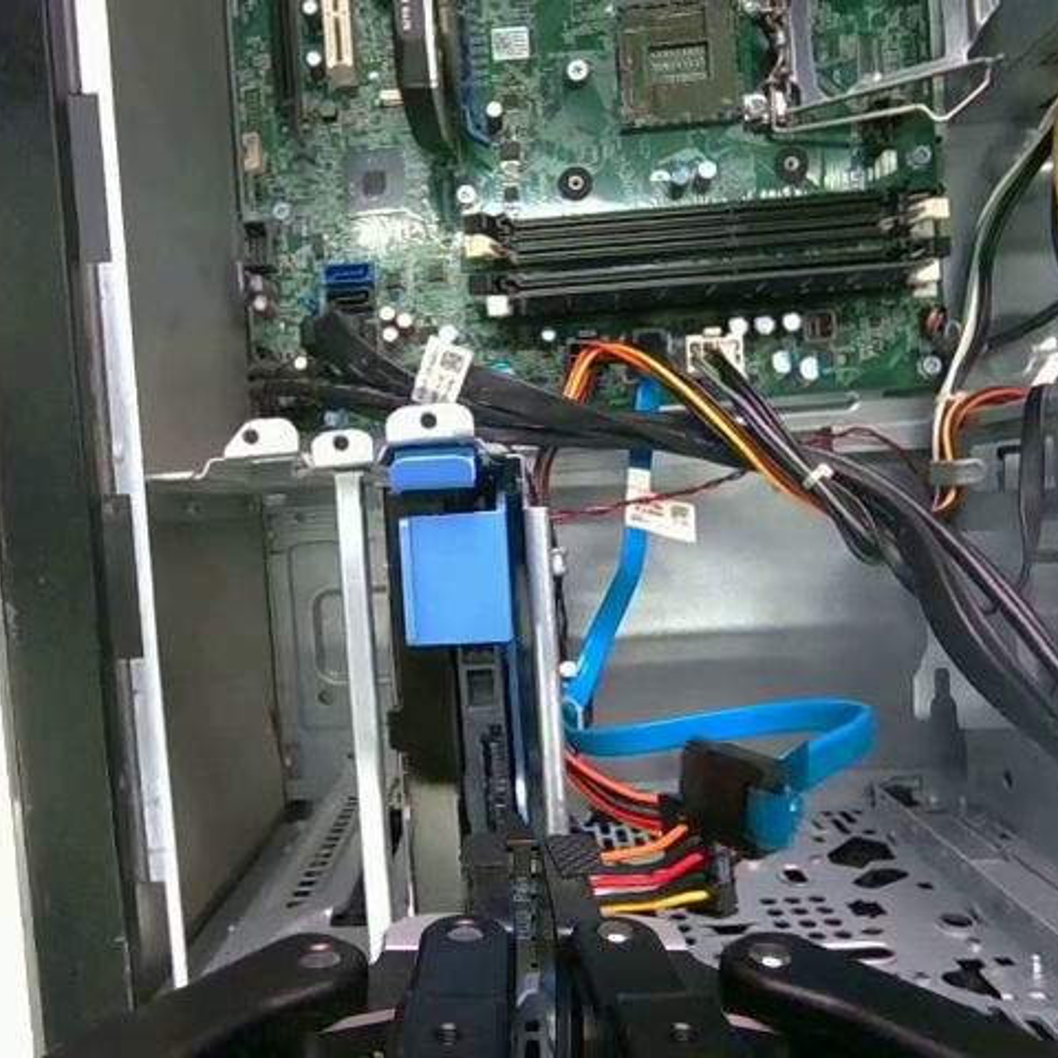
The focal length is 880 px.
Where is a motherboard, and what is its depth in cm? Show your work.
Position in the image: (525, 177)
Edges: (241, 198), (944, 198)
Span in the image = 944 - 241 = 703 px
Physical span ~ 24.3 cm
Depth = focal length * physical span / span in the image = 880 * 24.3 / 703 = 30.4 cm
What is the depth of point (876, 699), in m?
0.328
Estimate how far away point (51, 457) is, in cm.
16.3
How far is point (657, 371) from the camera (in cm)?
26.7
